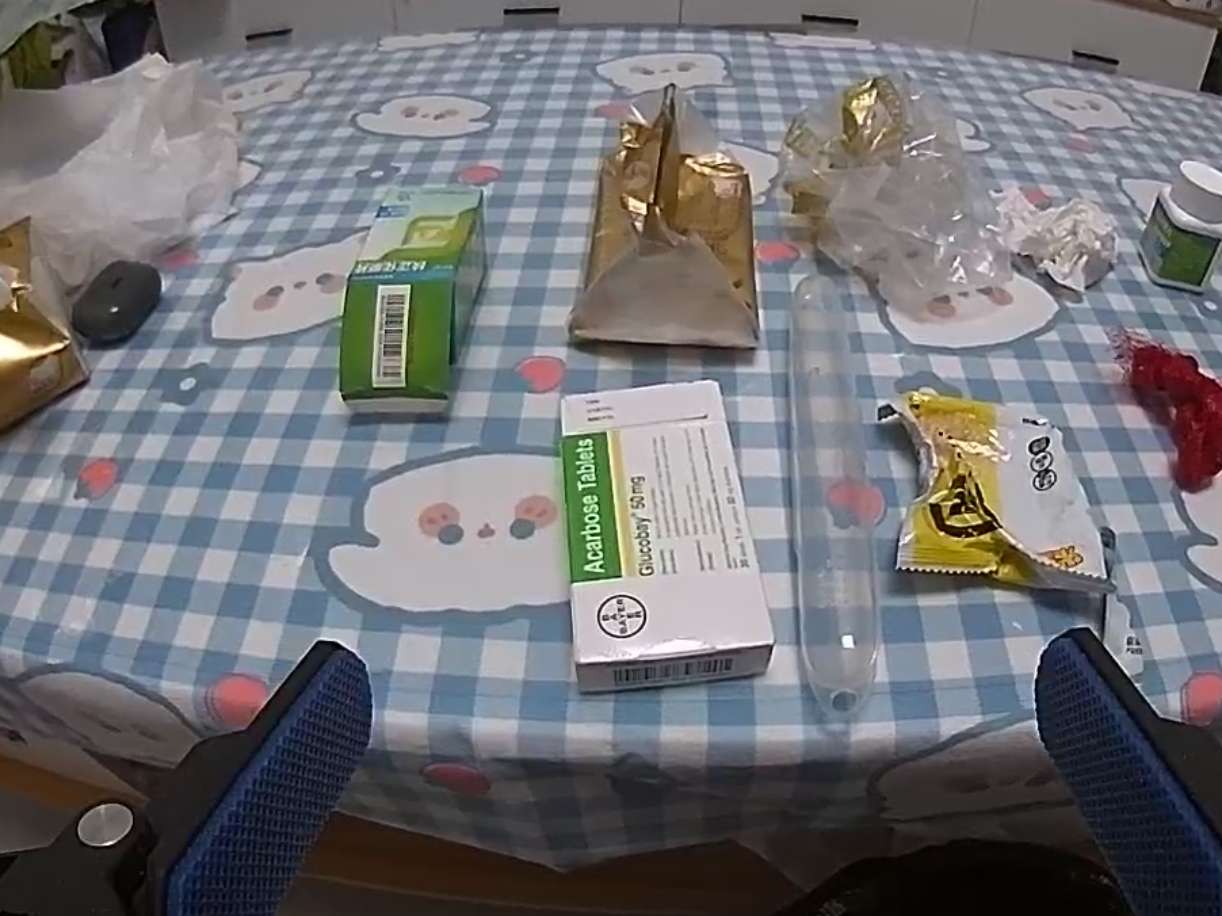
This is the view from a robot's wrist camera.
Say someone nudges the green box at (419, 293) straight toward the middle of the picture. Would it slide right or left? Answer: right
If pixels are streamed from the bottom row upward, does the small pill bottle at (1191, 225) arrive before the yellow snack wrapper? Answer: no
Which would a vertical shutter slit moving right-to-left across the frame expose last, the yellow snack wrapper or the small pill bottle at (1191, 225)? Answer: the yellow snack wrapper
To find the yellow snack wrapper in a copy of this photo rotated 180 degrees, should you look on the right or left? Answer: left
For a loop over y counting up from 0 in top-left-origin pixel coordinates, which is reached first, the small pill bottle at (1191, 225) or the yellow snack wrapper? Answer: the small pill bottle
